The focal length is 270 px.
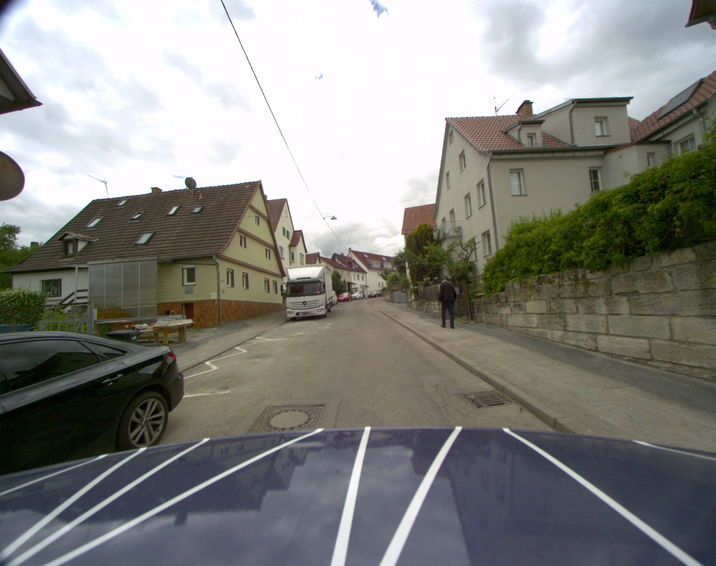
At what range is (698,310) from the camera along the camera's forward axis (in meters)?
3.07

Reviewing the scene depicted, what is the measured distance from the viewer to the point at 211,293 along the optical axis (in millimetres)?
15848

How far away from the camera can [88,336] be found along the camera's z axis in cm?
569

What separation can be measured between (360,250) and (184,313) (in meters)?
57.8

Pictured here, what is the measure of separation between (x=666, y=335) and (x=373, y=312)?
16.8 metres

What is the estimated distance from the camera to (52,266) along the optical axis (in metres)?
17.4

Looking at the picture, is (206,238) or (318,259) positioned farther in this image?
(318,259)

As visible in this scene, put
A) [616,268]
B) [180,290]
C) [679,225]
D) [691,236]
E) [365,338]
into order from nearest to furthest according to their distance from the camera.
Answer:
[679,225] → [691,236] → [616,268] → [365,338] → [180,290]

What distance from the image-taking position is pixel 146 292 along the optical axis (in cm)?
1495

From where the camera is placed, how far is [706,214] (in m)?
2.81

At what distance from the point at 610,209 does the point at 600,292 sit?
1339mm

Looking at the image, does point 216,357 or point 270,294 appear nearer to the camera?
point 216,357

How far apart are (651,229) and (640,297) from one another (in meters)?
0.98

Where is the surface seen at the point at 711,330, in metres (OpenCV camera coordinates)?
(4.12, 0.55, 2.95)

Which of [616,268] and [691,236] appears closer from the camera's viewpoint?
[691,236]

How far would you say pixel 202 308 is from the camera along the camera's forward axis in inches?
623

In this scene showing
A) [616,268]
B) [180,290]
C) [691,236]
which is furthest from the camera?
[180,290]

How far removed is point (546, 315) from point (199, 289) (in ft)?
54.9

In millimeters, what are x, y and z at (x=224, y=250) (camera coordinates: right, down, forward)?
(-7771, -1886, 16227)

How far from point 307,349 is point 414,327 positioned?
443 cm

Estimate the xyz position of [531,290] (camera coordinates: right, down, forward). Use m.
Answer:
(4.07, 0.19, 6.12)

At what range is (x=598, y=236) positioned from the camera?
163 inches

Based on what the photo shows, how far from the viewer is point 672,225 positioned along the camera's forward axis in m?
3.20
